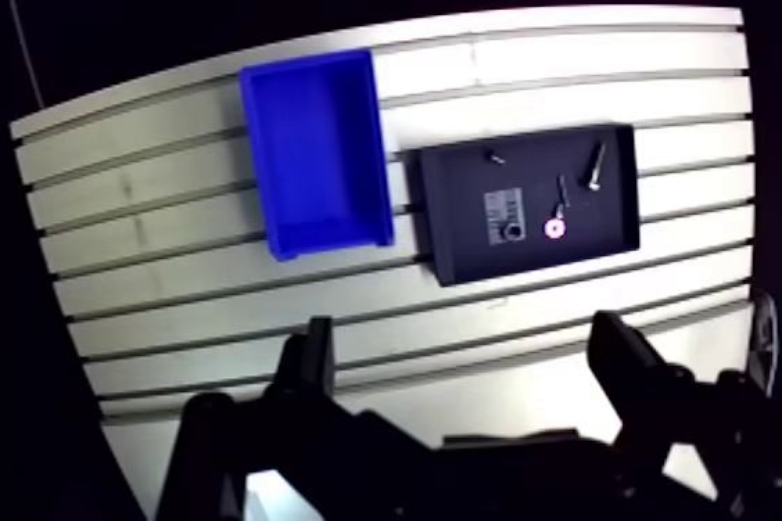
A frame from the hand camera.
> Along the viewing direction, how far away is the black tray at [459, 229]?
about 49.4 centimetres
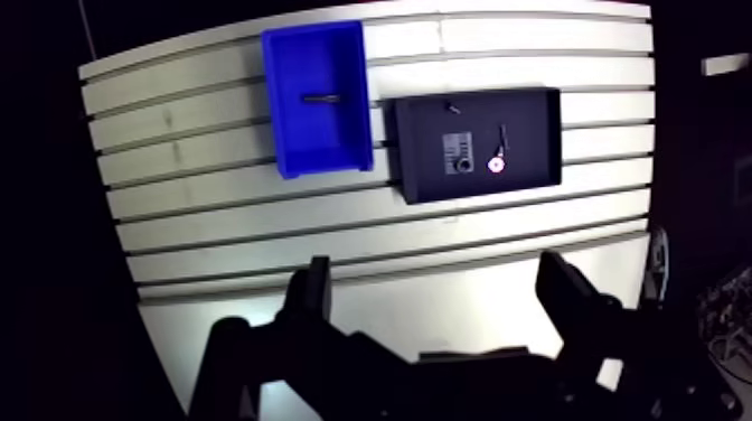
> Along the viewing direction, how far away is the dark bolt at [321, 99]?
about 48.4 centimetres
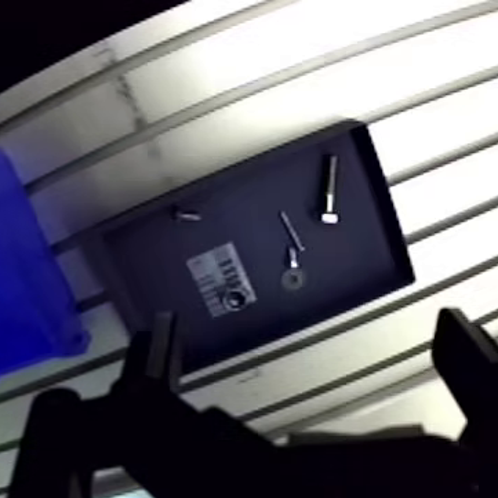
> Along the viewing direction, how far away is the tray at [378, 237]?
about 38.4 centimetres
